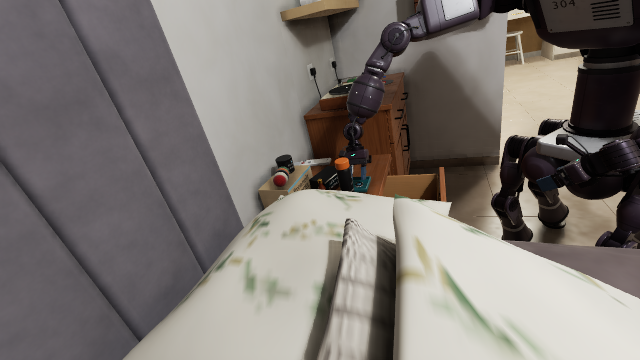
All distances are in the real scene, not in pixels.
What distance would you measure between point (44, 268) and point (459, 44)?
6.946ft

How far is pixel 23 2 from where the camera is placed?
0.43 meters

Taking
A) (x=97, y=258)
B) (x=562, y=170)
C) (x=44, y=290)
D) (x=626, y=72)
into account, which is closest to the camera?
(x=44, y=290)

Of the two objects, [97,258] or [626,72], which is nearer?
[97,258]

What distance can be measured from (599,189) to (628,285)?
0.59m

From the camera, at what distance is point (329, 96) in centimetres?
151.2

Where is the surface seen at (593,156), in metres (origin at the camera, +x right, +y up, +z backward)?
(0.716, 0.062, -0.776)

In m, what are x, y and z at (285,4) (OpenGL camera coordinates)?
(-0.166, 0.843, -1.424)

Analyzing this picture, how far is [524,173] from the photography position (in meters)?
1.14

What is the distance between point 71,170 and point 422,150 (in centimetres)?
212.3

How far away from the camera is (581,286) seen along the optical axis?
0.34 m

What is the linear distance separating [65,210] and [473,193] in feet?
6.43

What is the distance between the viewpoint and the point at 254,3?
1.18 metres

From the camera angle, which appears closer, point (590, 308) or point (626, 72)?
point (590, 308)

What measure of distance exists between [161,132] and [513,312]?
66.6 cm

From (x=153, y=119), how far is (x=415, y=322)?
610mm

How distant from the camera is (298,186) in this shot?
3.681ft

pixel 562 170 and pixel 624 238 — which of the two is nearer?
pixel 562 170

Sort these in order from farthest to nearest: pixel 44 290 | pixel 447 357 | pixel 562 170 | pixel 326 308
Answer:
1. pixel 562 170
2. pixel 44 290
3. pixel 326 308
4. pixel 447 357

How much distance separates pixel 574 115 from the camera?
1.04m

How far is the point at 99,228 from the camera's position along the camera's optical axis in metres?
0.51

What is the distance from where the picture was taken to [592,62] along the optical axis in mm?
938

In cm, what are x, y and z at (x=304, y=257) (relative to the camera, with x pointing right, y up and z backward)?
(-2.6, -12.9, -49.4)
